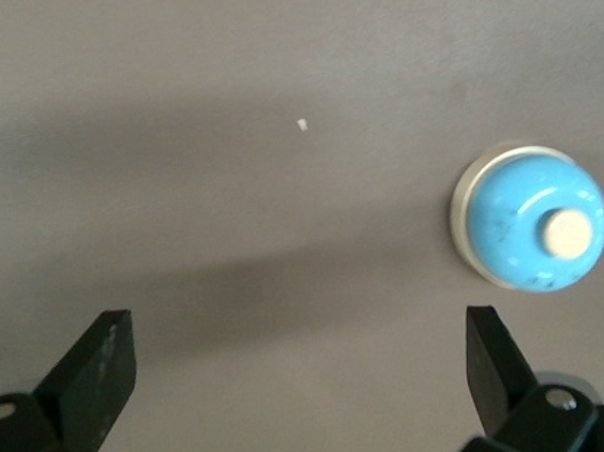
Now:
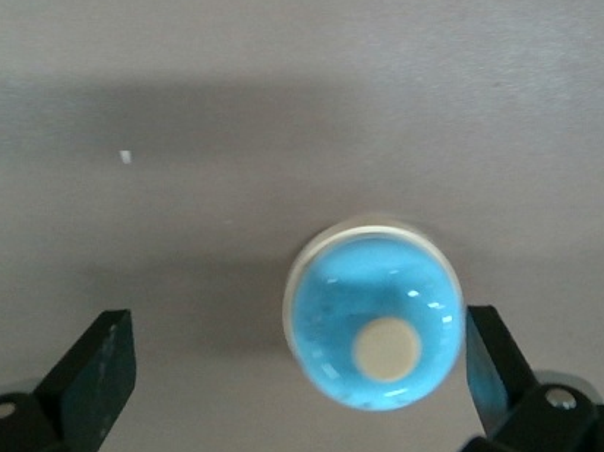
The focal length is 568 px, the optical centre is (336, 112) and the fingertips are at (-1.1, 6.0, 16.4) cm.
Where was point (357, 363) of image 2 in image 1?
[548, 249]
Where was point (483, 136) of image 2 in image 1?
[585, 66]
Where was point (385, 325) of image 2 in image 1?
[563, 215]
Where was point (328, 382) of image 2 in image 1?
[517, 273]
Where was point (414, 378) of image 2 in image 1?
[588, 253]
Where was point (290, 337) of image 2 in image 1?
[467, 252]
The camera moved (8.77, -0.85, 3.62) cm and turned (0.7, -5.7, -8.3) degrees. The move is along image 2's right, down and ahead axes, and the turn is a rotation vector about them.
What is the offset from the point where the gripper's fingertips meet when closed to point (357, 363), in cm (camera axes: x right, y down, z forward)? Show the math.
Same point in image 1: (548, 249)
Lens distortion: small
Without the rotation = (548, 249) rotated by (-0.7, 5.7, 8.3) degrees = (592, 297)
Parallax in x = 592 - 357 = 235 px
Pixels from centre = 592 - 336 = 256 px
Depth = (focal length × move right - pixels from centre × move ahead) / parallax = (568 × 8.77 - 256 × 3.62) / 235 = (4981.36 - 926.72) / 235 = 4054.64 / 235 = 17.3 cm
Right of the camera = (x - centre x) × depth / focal length = (357 - 336) × 17.3 / 568 = 0.6 cm
Down from the camera = (y - centre y) × depth / focal length = (363 - 112) × 17.3 / 568 = 7.6 cm
Offset = (right, down, depth) - fingertips = (0.6, 7.6, 17.3) - (-1.1, 6.0, 16.4) = (1.7, 1.6, 0.9) cm
Between the fingers? no
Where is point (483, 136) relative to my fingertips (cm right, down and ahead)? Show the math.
Same point in image 1: (585, 66)
Lens distortion: small
Without the rotation = (585, 66) rotated by (-0.7, 5.7, 8.3) degrees = (659, 113)
Parallax in x = 659 - 483 = 176 px
Pixels from centre = 659 - 336 = 323 px
Depth = (focal length × move right - pixels from centre × move ahead) / parallax = (568 × 8.77 - 323 × 3.62) / 176 = (4981.36 - 1169.26) / 176 = 3812.1 / 176 = 21.7 cm
Right of the camera = (x - centre x) × depth / focal length = (483 - 336) × 21.7 / 568 = 5.6 cm
Down from the camera = (y - centre y) × depth / focal length = (136 - 112) × 21.7 / 568 = 0.9 cm
Offset = (right, down, depth) - fingertips = (5.6, 0.9, 21.7) - (-1.1, 6.0, 16.4) = (6.7, -5.1, 5.3) cm
Between the fingers? no
